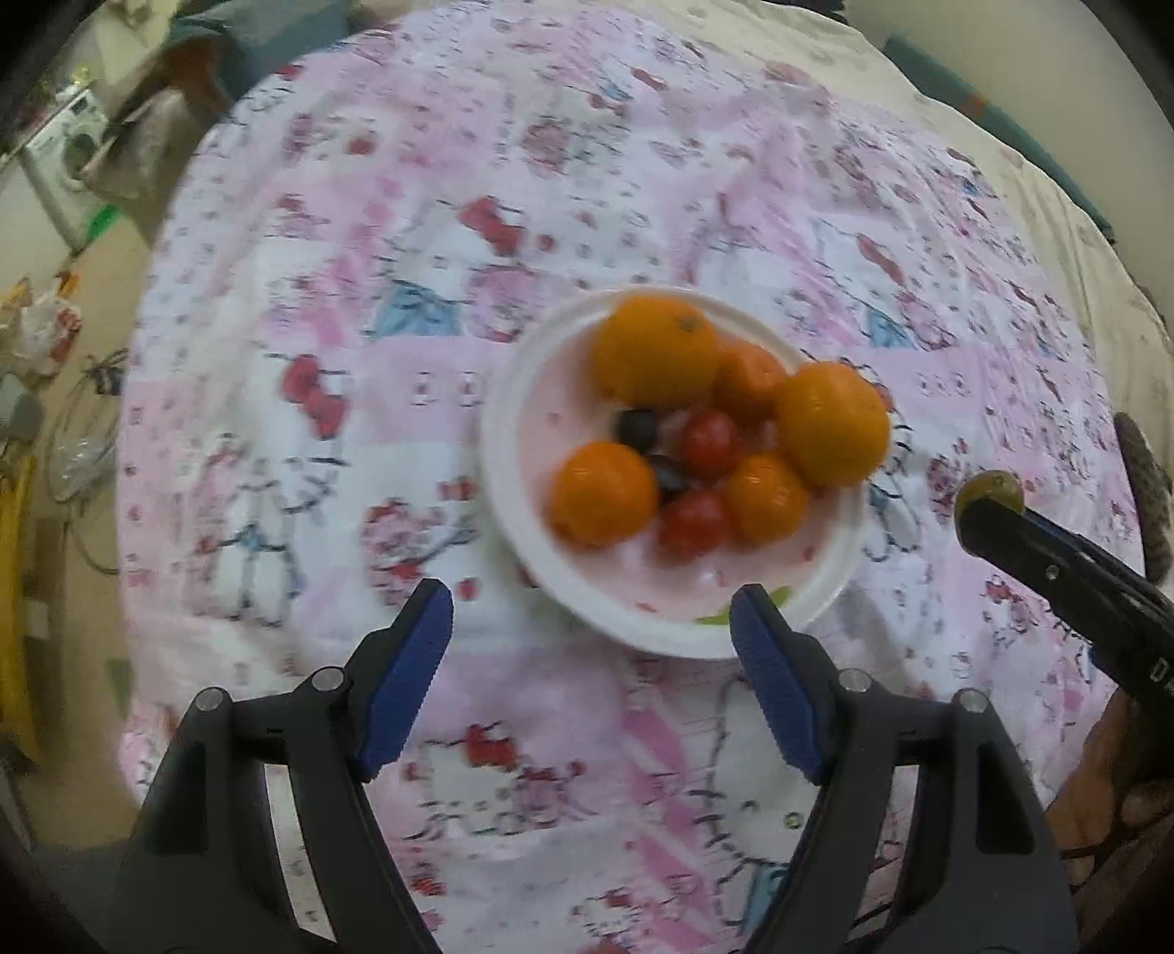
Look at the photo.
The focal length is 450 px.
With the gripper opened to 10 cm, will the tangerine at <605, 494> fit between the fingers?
Yes

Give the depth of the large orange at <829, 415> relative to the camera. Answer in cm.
18.2 cm

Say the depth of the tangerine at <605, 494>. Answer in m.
0.176 m

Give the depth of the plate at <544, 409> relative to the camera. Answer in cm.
21.7 cm

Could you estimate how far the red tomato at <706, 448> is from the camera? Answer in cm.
20.6 cm

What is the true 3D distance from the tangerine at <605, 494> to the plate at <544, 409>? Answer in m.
0.063 m

